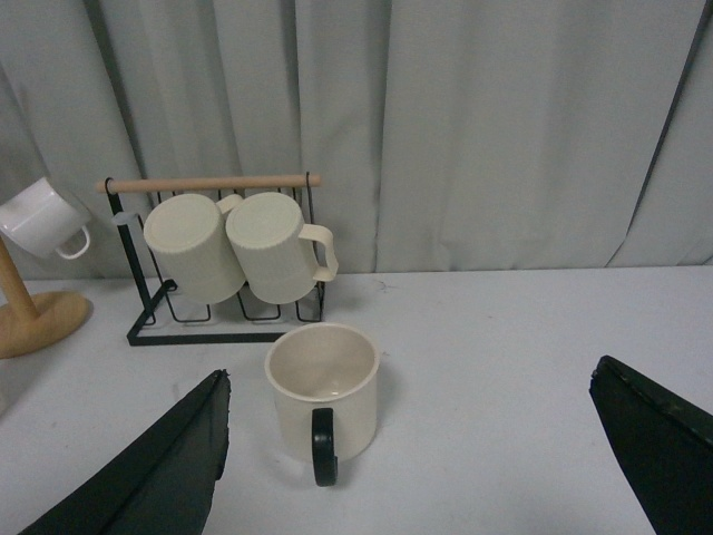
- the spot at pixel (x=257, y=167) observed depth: 526 millimetres
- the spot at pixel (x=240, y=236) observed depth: 419 millimetres
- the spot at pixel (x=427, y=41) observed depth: 449 millimetres
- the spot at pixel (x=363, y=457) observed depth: 379 millimetres
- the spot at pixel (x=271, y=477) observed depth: 365 millimetres
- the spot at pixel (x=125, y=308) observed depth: 584 millimetres
